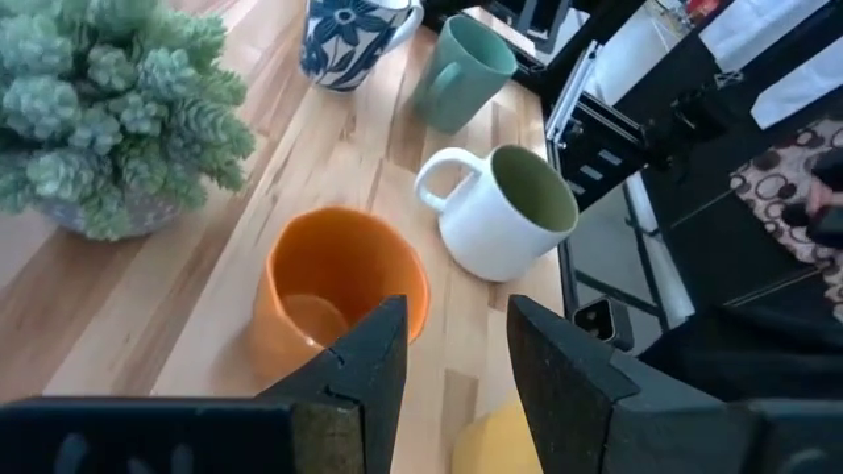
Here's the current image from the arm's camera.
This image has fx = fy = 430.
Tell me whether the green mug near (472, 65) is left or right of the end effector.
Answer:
For the green mug near (472, 65), it's right.
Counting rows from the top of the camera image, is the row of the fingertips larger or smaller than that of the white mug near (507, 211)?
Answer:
The row number is larger for the fingertips.
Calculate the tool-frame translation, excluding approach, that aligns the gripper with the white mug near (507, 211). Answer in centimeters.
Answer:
It's 5.5 cm to the right and 3.8 cm down.
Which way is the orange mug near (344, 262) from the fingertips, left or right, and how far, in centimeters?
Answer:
Just about 6.1 cm to the left.
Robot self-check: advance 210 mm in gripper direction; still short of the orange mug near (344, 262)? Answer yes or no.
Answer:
No.
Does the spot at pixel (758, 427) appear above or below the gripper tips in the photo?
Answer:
In the photo, the spot at pixel (758, 427) is below the gripper tips.
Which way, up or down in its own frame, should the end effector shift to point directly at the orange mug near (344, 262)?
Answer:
It's down in the gripper's frame.
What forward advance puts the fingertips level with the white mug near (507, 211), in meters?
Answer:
Still 0.228 m.
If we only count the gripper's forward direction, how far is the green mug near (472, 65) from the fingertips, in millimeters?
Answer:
Still 363 mm.
